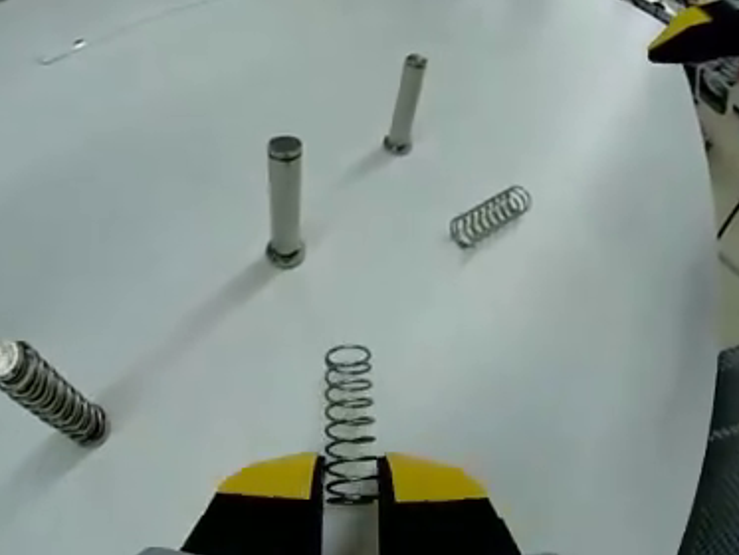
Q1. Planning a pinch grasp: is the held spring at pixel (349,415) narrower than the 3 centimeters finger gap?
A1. Yes.

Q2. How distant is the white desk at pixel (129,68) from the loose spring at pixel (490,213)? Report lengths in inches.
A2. 11.8

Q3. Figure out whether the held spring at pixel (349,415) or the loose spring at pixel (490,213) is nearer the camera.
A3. held spring

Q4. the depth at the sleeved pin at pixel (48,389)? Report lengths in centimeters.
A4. 8.9

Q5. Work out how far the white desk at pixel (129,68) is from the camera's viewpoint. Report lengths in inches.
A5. 11.1

